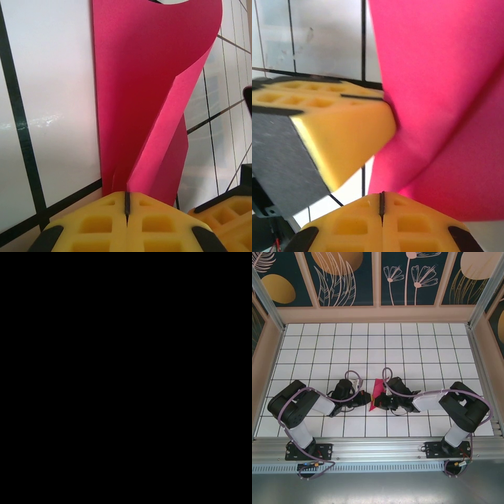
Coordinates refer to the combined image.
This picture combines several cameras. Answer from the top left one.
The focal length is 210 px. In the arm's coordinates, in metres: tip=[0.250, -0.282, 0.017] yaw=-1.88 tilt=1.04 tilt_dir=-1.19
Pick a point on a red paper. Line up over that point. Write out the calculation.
Red paper: pixel (146, 79)
Where the gripper would land: (109, 199)
Gap right in the picture: about 0.011 m
Gap up in the picture: about 0.060 m
Picture right, in the arm's axes = (cos(yaw), sin(yaw)) = (cos(-1.88), sin(-1.88)) = (-0.304, -0.953)
Picture up, in the arm's axes = (-sin(yaw), cos(yaw)) = (0.953, -0.304)
Move = gap right * picture right + gap up * picture up = 0.011 * (-0.304, -0.953) + 0.060 * (0.953, -0.304) = (0.054, -0.029) m
New position = tip + move = (0.250, -0.282) + (0.054, -0.029) = (0.304, -0.311) m
Distance to move = sqrt(0.054^2 + (-0.029)^2) = 0.061 m
Lined up already (within 0.02 m)? 0.061 >= 0.02, so no
